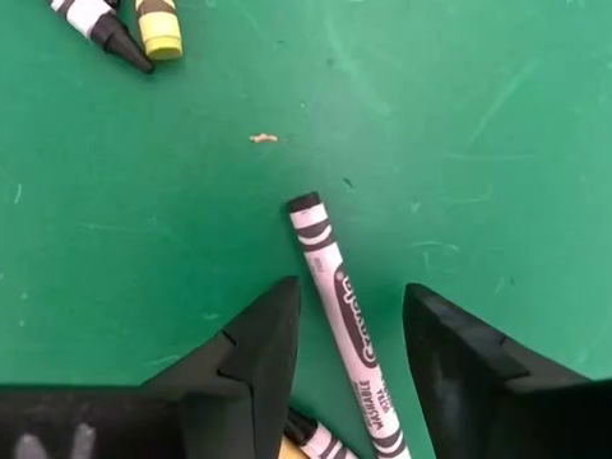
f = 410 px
From this vantage point, how far off is the grey crayon at [341, 318] in m? Roughly is fine.
Answer:
Estimated at 0.10 meters.
Give me the range from the camera to the spot at [292, 237]. In m, please. Roughly is fine.
Answer:
0.10 meters, roughly.
The yellow crayon at [158, 29]: more than 0.2 meters from the lens or not? Answer yes or no.
Answer:
no
Can you tell how far the spot at [137, 263] is from the camera in m? Roughly is fine.
Answer:
About 0.09 meters.
Compute the norm of the vector from the spot at [463, 203] to the grey crayon at [341, 318]. In m, please. Roughly is fine.
Answer:
About 0.04 meters apart.
Along the viewing direction, how far away is the spot at [151, 82] in m? Roughly is fine.
Answer:
The spot at [151, 82] sits about 0.09 meters away.
Check whether the distance from the camera to the spot at [89, 246] is below 0.05 meters. Answer yes or no.
Answer:
no
